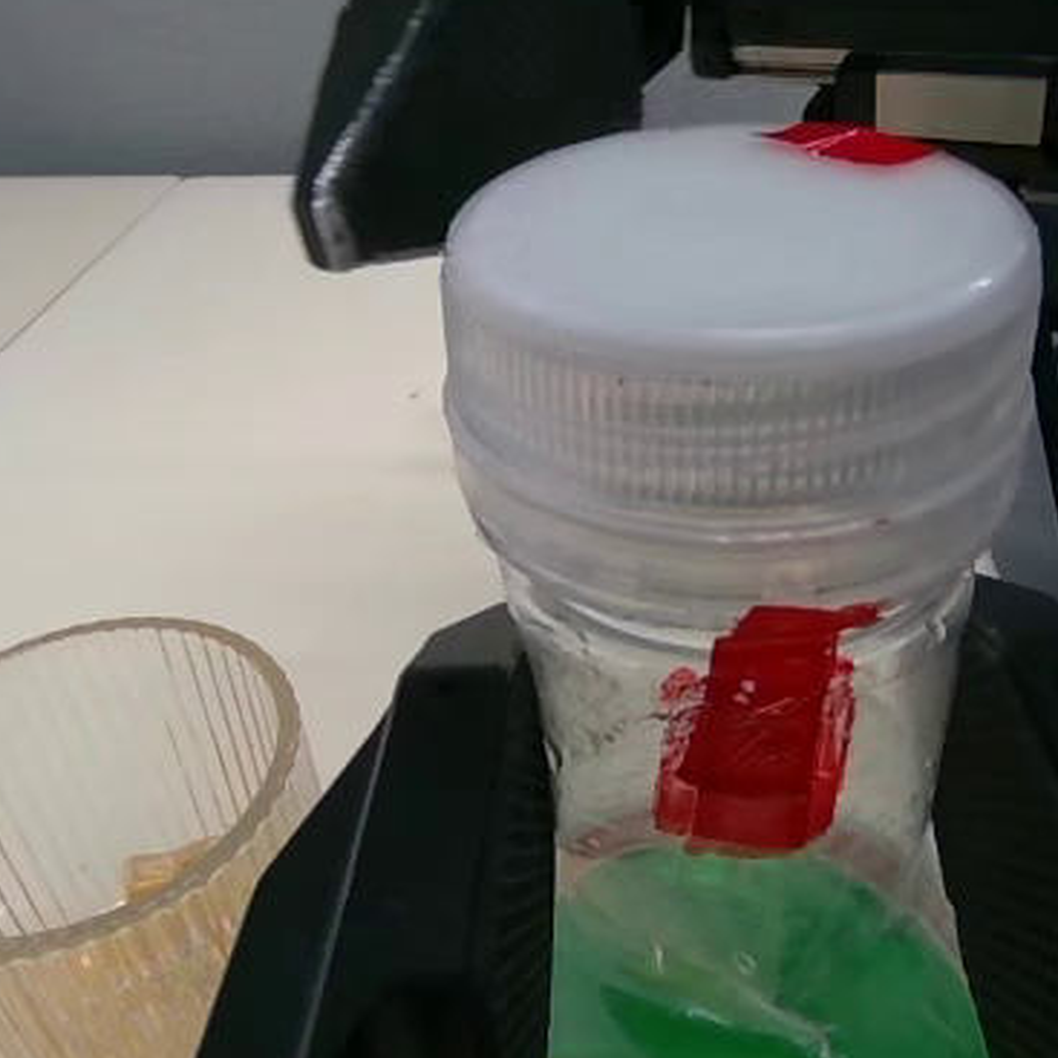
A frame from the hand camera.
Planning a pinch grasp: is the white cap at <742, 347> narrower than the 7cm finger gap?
Yes

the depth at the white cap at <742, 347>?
Approx. 57mm

